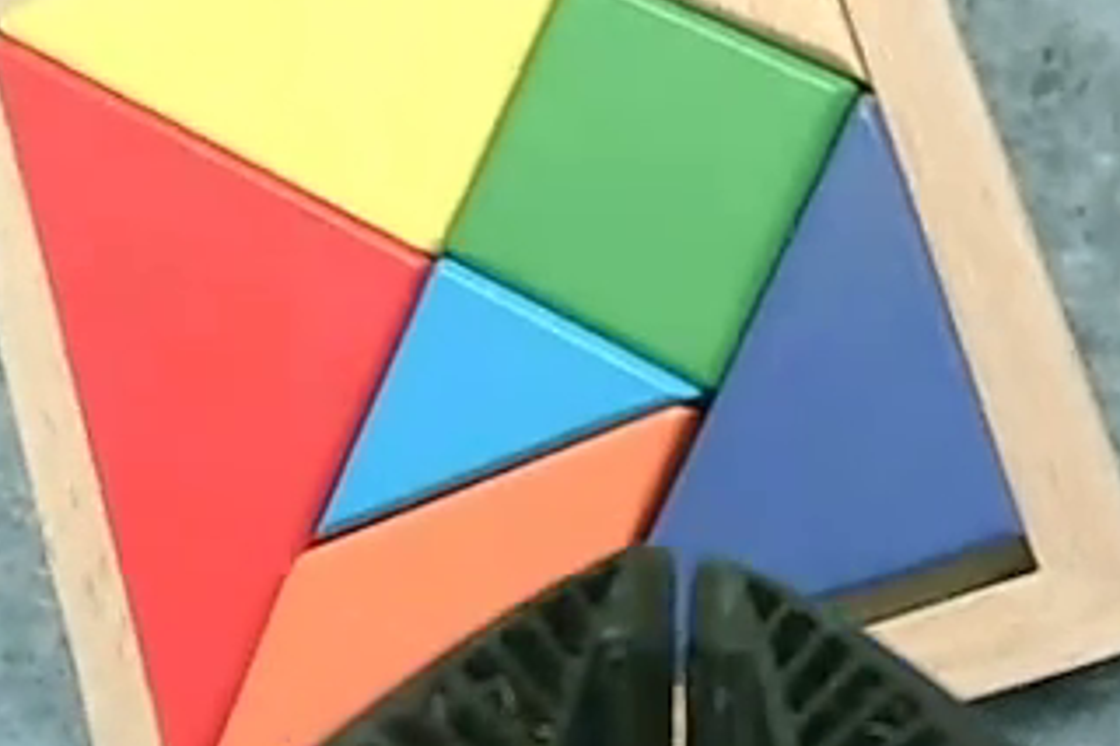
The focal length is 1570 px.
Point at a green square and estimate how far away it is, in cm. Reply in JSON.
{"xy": [652, 173], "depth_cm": 16.8}
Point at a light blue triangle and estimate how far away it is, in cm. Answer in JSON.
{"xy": [498, 380], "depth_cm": 17.0}
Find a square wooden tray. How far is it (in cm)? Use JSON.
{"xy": [967, 204], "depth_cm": 15.9}
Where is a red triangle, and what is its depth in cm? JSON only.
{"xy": [197, 348], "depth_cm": 18.2}
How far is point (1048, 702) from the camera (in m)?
0.159
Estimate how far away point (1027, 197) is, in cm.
16.3
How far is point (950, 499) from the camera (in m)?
0.156
